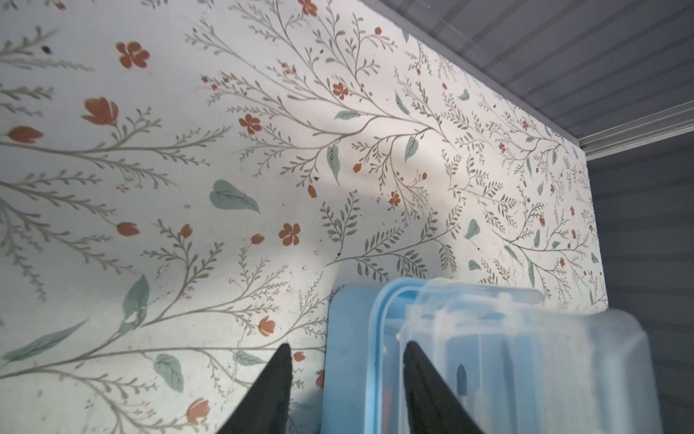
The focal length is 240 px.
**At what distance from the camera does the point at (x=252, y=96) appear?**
18.4 centimeters

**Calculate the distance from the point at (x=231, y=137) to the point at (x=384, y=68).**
17.5 centimeters

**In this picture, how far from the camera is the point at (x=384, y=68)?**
25.7 centimeters

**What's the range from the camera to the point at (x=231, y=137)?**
17.2 centimeters

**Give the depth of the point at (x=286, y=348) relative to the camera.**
9.1 centimeters

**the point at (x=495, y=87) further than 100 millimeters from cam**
Yes

